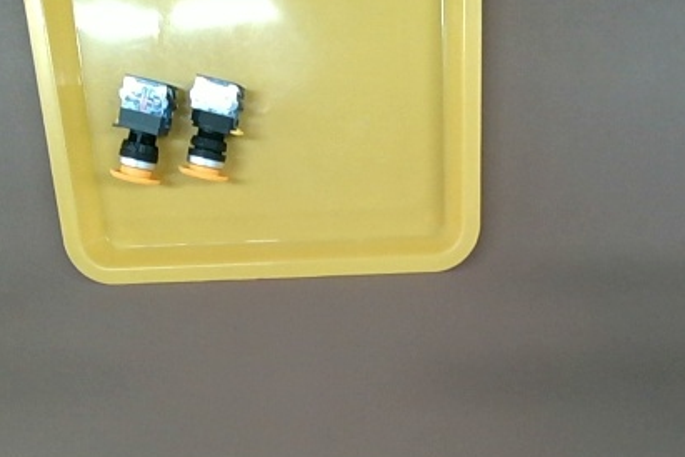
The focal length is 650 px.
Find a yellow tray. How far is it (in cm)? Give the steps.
Location: (344, 110)
Endpoints: (42, 111), (481, 84)
Apparent span = √((481 − 42)² + (111 − 84)²) = 440 px
True span ≈ 33.4 cm
Depth = focal length × true span / apparent span = 650 × 33.4 / 440 = 49.3 cm
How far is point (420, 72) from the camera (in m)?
0.502
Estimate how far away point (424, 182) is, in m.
0.525
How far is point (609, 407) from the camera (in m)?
0.570
